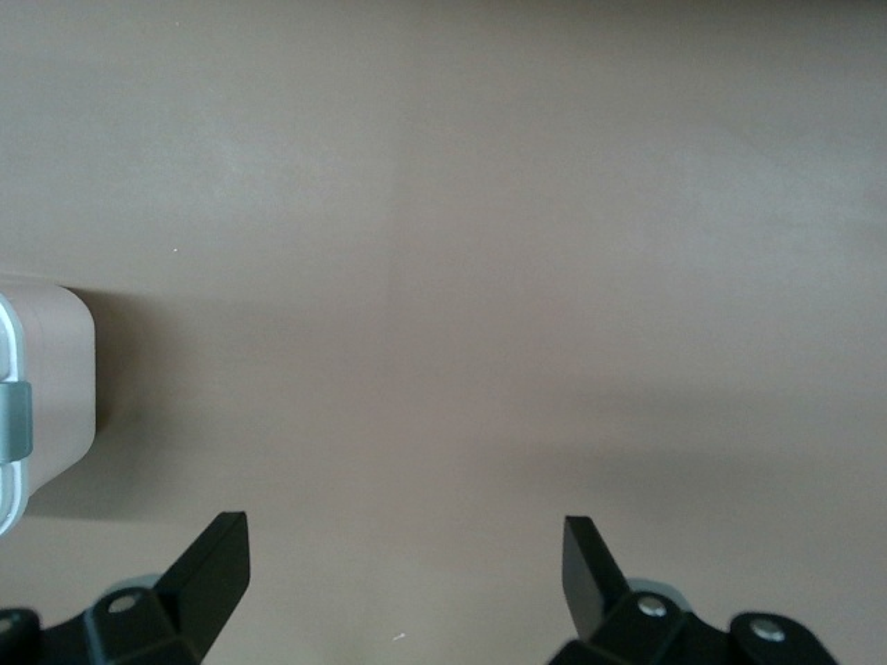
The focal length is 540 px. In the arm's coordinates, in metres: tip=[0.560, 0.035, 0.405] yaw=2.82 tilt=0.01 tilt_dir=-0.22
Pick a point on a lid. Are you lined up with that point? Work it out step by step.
Lid: pixel (17, 423)
Spot straight below the gripper: (438, 345)
Error right in the picture ≈ -0.330 m
Error up in the picture ≈ -0.035 m
Picture right, in the arm's axes = (cos(yaw), sin(yaw)) = (cos(2.82), sin(2.82)) = (-0.949, 0.316)
Picture up, in the arm's axes = (-sin(yaw), cos(yaw)) = (-0.316, -0.949)
Move = error right × picture right + error up × picture up = -0.330 × (-0.949, 0.316) + (-0.035) × (-0.316, -0.949) = (0.324, -0.071) m
Target = tip + move = (0.560, 0.035) + (0.324, -0.071) = (0.884, -0.036) m
Distance to move = √(0.324² + (-0.071)²) = 0.332 m
Lined up (within 0.02 m)? 0.332 ≥ 0.02, so no
